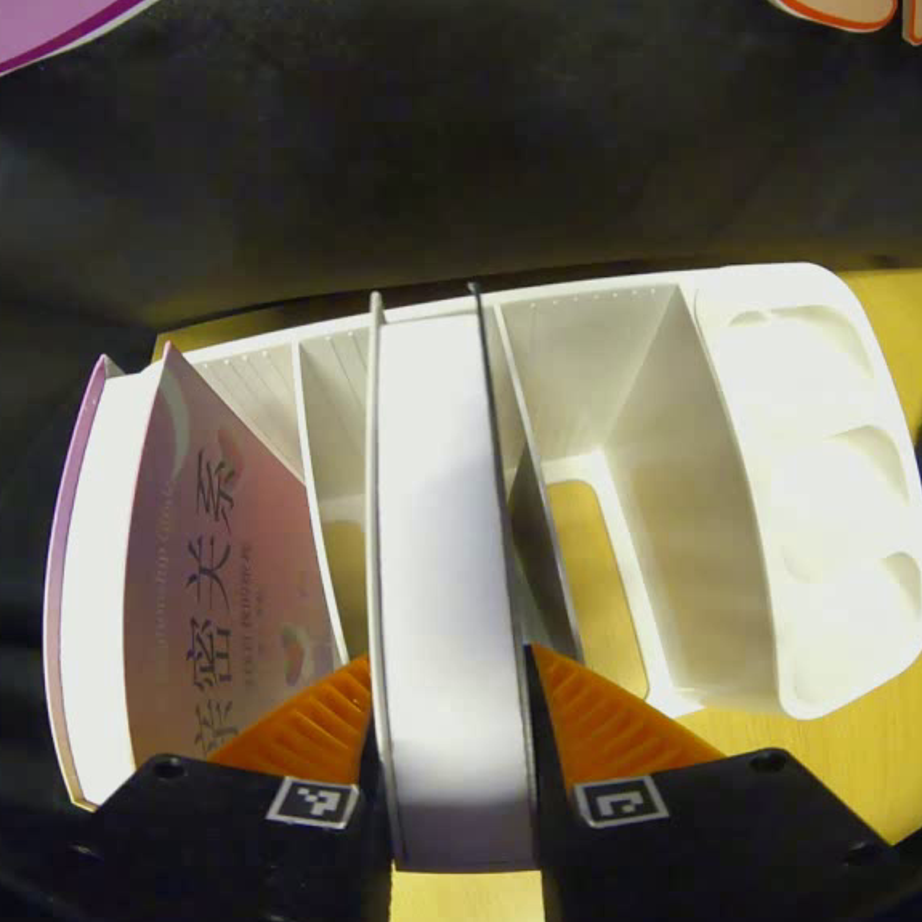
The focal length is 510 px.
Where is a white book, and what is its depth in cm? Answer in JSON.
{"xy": [438, 563], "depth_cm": 11.7}
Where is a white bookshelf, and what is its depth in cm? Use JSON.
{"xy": [800, 481], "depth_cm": 20.4}
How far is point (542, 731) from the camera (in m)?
0.090
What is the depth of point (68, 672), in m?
0.083
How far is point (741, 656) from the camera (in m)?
0.195
